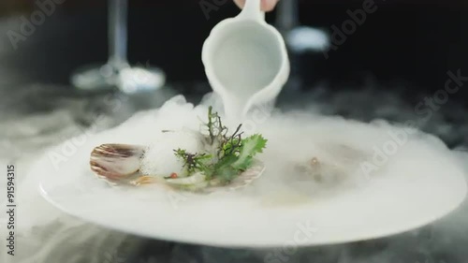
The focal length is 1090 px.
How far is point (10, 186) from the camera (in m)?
0.729
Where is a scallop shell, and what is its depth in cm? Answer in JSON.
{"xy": [131, 164], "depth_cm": 74.2}
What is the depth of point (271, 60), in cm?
76.7
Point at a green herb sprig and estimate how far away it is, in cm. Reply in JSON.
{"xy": [224, 152], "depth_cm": 74.0}
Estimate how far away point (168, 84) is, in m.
0.788
